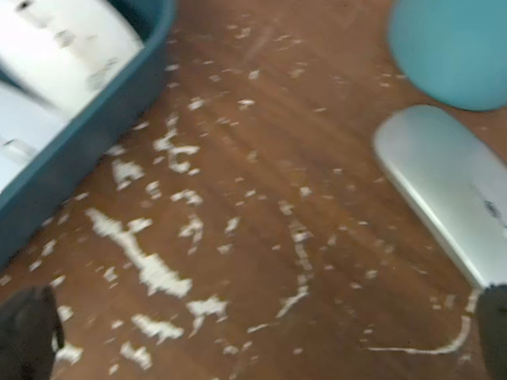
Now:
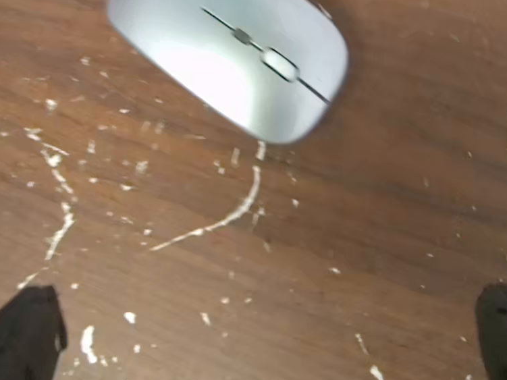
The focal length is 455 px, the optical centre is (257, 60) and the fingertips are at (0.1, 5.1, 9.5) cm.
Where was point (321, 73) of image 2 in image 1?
out of view
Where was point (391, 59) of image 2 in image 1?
out of view
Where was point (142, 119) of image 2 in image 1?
[376, 236]
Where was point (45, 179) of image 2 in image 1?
[289, 248]
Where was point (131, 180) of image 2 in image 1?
[361, 281]
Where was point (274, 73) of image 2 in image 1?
out of view
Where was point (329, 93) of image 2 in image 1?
out of view
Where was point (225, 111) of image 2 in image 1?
[465, 259]
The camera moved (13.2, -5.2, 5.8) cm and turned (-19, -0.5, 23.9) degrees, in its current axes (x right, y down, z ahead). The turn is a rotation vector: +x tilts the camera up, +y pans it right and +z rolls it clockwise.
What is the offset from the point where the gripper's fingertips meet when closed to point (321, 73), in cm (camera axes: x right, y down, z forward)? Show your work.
Same point in image 1: out of view, so can't triangulate
Depth: about 18.0 cm
Right of the camera = (x - centre x) * depth / focal length = (321 - 257) * 18.0 / 455 = 2.5 cm
Down from the camera = (y - centre y) * depth / focal length = (73 - 60) * 18.0 / 455 = 0.5 cm
Offset = (right, down, depth) - fingertips = (2.5, 0.5, 18.0) - (0.1, 5.1, 9.5) = (2.4, -4.6, 8.5) cm
Is that point where the fingertips would close? no
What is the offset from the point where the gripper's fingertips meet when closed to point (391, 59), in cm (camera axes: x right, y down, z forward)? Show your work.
Same point in image 1: out of view, so can't triangulate
Depth: about 19.6 cm
Right of the camera = (x - centre x) * depth / focal length = (391 - 257) * 19.6 / 455 = 5.8 cm
Down from the camera = (y - centre y) * depth / focal length = (59 - 60) * 19.6 / 455 = 0.0 cm
Offset = (right, down, depth) - fingertips = (5.8, 0.0, 19.6) - (0.1, 5.1, 9.5) = (5.7, -5.1, 10.1) cm
Is that point where the fingertips would close? no
